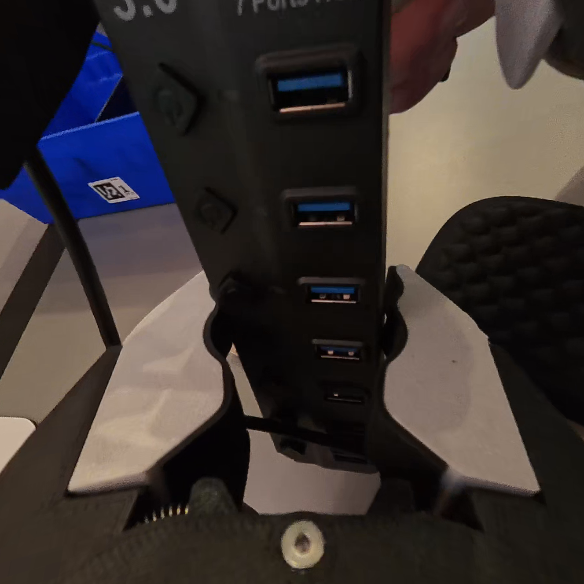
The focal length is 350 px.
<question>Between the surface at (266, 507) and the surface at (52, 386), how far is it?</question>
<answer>Somewhere around 8.6 inches.</answer>
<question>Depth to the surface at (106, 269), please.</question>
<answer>I'd say 14.2 inches.</answer>
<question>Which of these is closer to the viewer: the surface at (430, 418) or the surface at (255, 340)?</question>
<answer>That's the surface at (430, 418).</answer>
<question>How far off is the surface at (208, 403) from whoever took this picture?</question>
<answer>It's roughly 2.9 inches from the lens.</answer>
